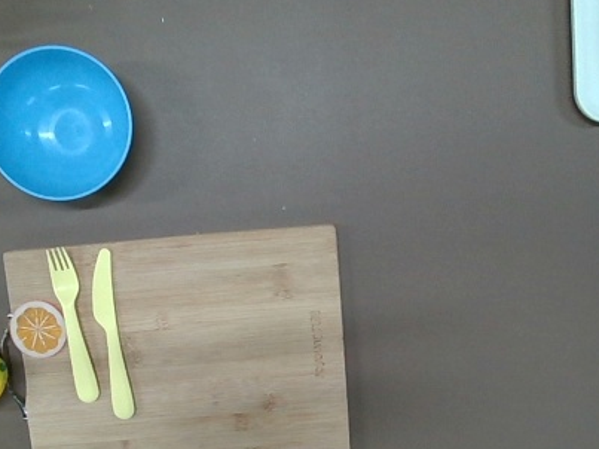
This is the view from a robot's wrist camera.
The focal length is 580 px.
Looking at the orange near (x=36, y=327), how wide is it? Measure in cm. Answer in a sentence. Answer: Width-wise, the orange near (x=36, y=327) comes in at 5.6 cm.
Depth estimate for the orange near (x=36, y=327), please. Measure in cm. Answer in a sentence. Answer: In this image, the depth of the orange near (x=36, y=327) is roughly 57.4 cm.
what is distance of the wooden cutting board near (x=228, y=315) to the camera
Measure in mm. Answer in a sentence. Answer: From the viewpoint of this photo, the wooden cutting board near (x=228, y=315) is 577 mm away.
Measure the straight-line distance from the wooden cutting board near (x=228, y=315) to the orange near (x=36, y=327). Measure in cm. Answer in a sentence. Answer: The wooden cutting board near (x=228, y=315) and the orange near (x=36, y=327) are 19.2 cm apart.
